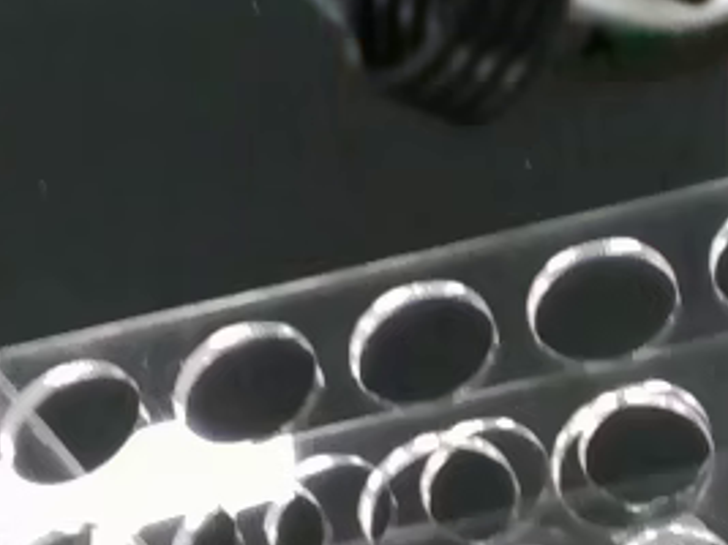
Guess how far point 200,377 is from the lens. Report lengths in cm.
approximately 22.4 centimeters
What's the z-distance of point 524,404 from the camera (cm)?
approximately 21.1 centimeters
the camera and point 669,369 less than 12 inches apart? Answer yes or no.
yes
